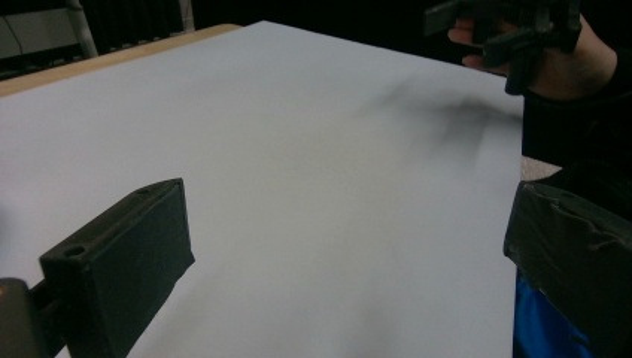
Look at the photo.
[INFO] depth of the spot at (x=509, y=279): 21.5 centimetres
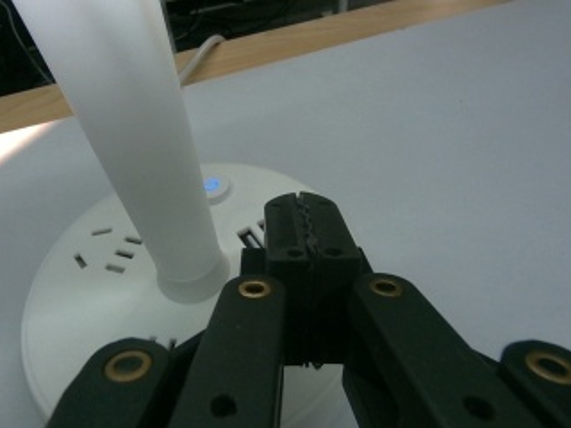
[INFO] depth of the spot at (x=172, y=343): 11.5 centimetres
